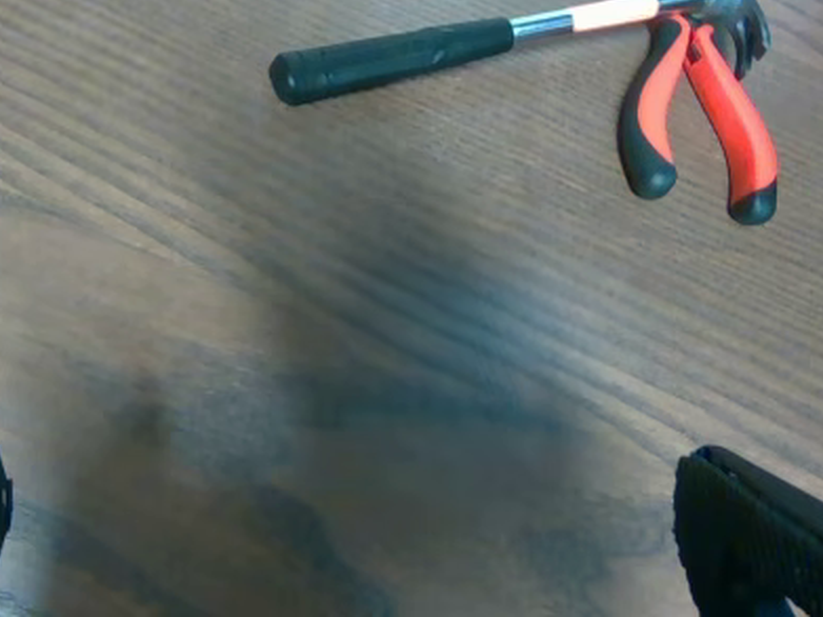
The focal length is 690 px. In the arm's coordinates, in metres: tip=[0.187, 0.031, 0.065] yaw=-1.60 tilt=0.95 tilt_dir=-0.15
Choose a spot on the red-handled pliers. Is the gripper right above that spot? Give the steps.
Red-handled pliers: at (683, 47)
Spot straight below the gripper: (282, 528)
Offset right in the picture ≈ 0.133 m
Offset up in the picture ≈ 0.161 m
Picture right, in the arm's axes = (cos(yaw), sin(yaw)) = (cos(-1.60), sin(-1.60)) = (-0.029, -1.000)
Picture up, in the arm's axes = (-sin(yaw), cos(yaw)) = (1.000, -0.029)
Move = offset right × picture right + offset up × picture up = 0.133 × (-0.029, -1.000) + 0.161 × (1.000, -0.029) = (0.157, -0.138) m
New position = tip + move = (0.187, 0.031) + (0.157, -0.138) = (0.344, -0.107) m
Distance to move = √(0.157² + (-0.138)²) = 0.209 m
Lined up (within 0.02 m)? 0.209 ≥ 0.02, so no
